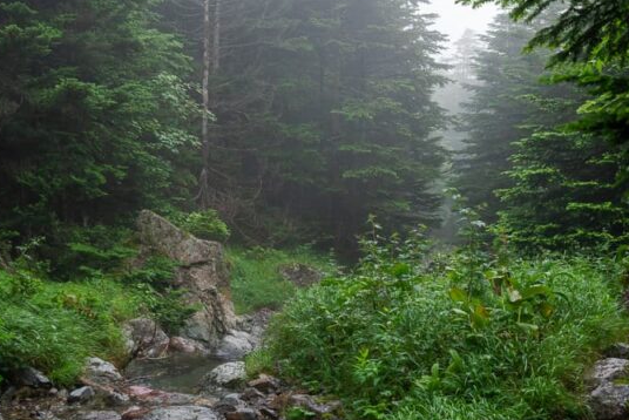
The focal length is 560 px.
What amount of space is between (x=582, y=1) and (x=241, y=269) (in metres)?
18.1

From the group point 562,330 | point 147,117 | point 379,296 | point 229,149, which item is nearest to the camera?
point 562,330

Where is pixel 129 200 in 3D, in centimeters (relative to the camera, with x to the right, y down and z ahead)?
(-528, -28, 1576)

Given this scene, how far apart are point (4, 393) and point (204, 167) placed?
50.4 ft

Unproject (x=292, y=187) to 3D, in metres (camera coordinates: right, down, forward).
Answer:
(-1.05, -1.05, 26.30)

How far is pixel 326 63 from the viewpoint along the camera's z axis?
2693 centimetres

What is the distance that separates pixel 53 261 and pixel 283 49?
17082 mm

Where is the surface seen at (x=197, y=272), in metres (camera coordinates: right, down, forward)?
(-3.23, 1.74, 15.25)

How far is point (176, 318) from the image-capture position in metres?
13.1

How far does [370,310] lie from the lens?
790 cm

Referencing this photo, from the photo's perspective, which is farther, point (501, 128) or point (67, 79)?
point (501, 128)

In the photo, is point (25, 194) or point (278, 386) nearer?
point (278, 386)

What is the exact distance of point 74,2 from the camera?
14689mm

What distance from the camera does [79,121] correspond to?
1330 centimetres

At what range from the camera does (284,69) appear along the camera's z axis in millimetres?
26862

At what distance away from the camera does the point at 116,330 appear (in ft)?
34.3

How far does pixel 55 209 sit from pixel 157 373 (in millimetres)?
6223

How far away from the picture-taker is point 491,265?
24.5 ft

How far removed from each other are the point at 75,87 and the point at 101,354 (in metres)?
5.96

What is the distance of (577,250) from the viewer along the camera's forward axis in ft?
35.9

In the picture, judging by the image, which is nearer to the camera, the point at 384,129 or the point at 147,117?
the point at 147,117

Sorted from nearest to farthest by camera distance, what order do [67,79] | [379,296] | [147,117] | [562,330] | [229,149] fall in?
[562,330] < [379,296] < [67,79] < [147,117] < [229,149]

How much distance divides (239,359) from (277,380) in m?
3.33
